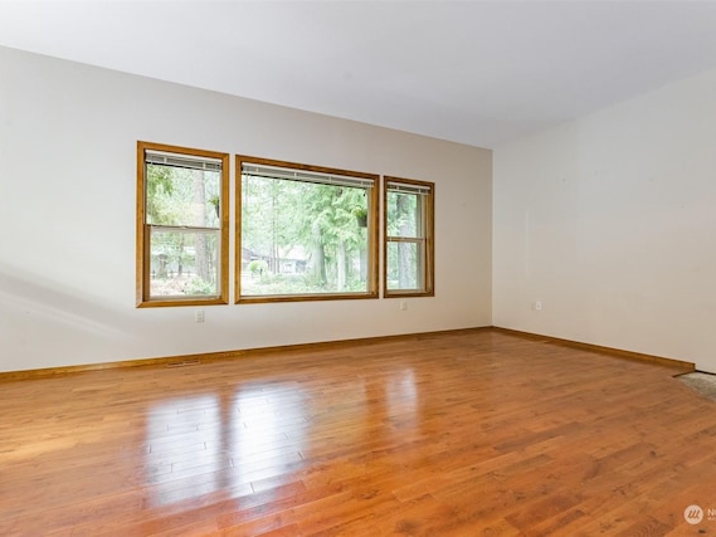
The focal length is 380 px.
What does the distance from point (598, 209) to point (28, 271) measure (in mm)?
5770

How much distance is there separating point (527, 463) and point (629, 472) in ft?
1.49

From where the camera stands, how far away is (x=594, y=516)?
1.42m

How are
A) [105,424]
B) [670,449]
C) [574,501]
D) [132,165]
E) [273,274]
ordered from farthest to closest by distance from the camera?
[273,274] > [132,165] > [105,424] > [670,449] > [574,501]

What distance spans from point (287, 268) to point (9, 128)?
8.84 feet

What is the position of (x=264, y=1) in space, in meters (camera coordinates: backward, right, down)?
(-2.61, -0.63, -1.83)

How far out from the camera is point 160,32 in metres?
3.01

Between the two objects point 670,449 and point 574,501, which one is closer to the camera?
point 574,501

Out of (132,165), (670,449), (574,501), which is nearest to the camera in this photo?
(574,501)

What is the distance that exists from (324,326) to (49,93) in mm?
3417

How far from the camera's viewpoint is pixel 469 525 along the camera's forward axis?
1.39 metres

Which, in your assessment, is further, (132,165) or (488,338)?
(488,338)

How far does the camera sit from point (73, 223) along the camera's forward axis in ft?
11.5

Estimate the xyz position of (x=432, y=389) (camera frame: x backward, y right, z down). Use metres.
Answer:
(-2.95, 0.59, 0.96)

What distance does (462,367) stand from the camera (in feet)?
11.7

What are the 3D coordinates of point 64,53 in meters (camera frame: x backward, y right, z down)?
(-3.39, -2.54, -1.87)

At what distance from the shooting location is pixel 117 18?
9.38 ft

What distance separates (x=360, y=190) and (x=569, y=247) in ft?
9.03

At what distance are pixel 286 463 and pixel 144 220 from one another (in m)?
2.95

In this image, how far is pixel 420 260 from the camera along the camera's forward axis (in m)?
5.36

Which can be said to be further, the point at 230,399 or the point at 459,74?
the point at 459,74

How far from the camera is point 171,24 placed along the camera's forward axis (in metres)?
2.91

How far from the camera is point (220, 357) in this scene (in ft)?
13.2
